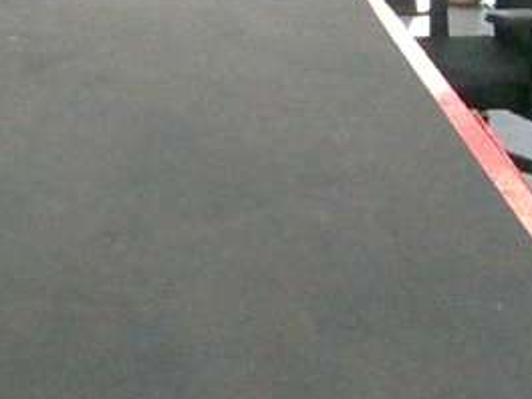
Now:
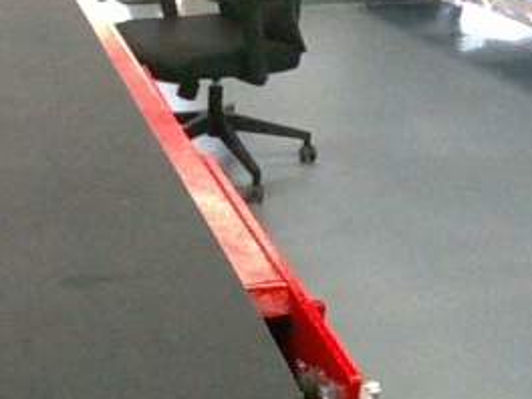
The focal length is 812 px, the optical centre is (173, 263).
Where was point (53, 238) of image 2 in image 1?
[410, 345]
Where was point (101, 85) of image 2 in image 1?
[430, 135]
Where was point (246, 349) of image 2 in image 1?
out of view
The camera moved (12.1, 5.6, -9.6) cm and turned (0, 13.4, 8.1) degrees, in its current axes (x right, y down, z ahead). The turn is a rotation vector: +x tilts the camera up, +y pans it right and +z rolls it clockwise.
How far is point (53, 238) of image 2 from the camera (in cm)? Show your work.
In image 1: (410, 345)
Lens distortion: small
Without the rotation = (410, 345) rotated by (0, -13.4, -8.1) degrees = (223, 322)
Disparity in x = 223 - 53 = 170 px
Pixels from centre = 223 - 173 = 50 px
Depth = (focal length * move right - pixels from centre * move ahead) / disparity = (812 * 12.1 - 50 * (-9.6)) / 170 = (9825.2 - (-480)) / 170 = 10305.2 / 170 = 60.6 cm
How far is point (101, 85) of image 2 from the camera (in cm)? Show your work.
In image 1: (430, 135)
Lens distortion: small
Without the rotation = (430, 135) rotated by (0, -13.4, -8.1) degrees = (213, 120)
Disparity in x = 213 - 101 = 112 px
Pixels from centre = 213 - 173 = 40 px
Depth = (focal length * move right - pixels from centre * move ahead) / disparity = (812 * 12.1 - 40 * (-9.6)) / 112 = (9825.2 - (-384)) / 112 = 10209.2 / 112 = 91.2 cm
